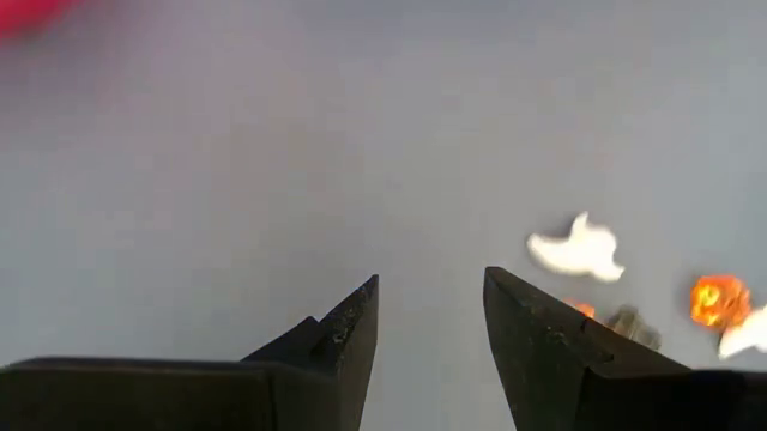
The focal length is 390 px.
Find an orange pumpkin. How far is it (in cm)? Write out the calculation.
Position in the image: (720, 295)
Edges: (720, 275), (720, 329)
Size in the image = 329 - 275 = 54 px
Actual size ≈ 2.4 cm
Depth = focal length * actual size / size in the image = 390 * 2.4 / 54 = 17.3 cm
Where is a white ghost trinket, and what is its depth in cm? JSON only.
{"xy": [577, 255], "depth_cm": 15.8}
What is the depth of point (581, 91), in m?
0.17
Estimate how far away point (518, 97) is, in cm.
15.9
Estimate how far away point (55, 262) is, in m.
0.11
